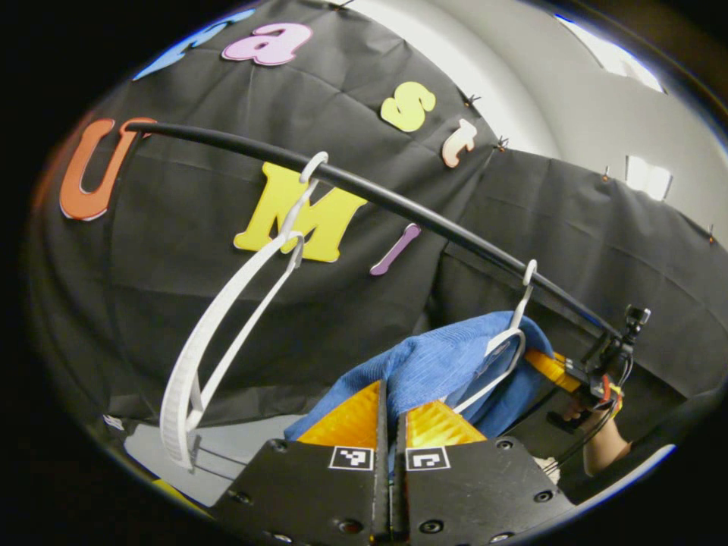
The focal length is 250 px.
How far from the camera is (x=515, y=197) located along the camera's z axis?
847 mm

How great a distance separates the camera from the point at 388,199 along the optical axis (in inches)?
7.43

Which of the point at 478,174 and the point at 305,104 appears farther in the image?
the point at 478,174

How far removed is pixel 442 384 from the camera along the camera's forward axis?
0.123 metres

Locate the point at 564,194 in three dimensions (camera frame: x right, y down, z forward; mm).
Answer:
(802, -378, 687)

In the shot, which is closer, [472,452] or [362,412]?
[472,452]

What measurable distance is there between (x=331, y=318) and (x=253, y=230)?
507 millimetres

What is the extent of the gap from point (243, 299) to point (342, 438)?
0.665 metres

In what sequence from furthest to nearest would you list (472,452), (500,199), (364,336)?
(364,336) → (500,199) → (472,452)

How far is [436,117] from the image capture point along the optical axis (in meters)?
0.647

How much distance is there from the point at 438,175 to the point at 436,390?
0.888m

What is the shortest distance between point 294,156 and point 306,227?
0.497 metres

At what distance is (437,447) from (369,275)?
0.857m

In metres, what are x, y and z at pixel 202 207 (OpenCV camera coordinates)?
(-0.375, -0.170, 0.450)

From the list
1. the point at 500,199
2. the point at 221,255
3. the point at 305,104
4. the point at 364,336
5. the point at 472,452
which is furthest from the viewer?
the point at 364,336

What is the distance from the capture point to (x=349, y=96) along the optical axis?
472 mm

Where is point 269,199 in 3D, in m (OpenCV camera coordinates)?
(-0.239, -0.205, 0.548)

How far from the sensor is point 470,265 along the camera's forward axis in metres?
0.979

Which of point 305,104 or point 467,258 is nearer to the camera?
point 305,104

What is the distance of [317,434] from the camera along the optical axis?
0.259 feet

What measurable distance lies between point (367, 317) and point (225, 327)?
23.49 inches

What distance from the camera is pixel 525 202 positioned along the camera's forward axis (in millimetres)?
815

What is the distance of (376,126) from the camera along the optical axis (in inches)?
22.60
